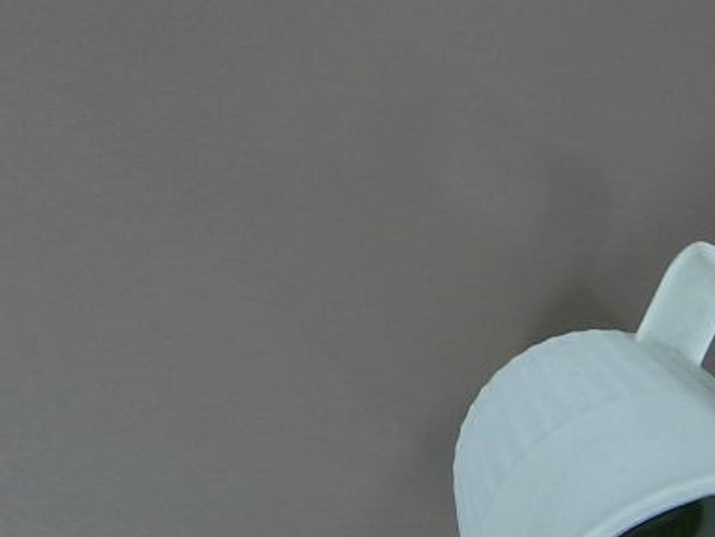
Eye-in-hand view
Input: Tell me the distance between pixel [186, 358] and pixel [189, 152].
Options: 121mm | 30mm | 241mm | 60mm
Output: 60mm
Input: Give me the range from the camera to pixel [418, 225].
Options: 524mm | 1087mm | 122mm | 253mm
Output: 253mm
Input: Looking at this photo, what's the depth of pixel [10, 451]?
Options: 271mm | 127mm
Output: 271mm
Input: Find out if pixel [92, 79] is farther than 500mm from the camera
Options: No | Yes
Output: No
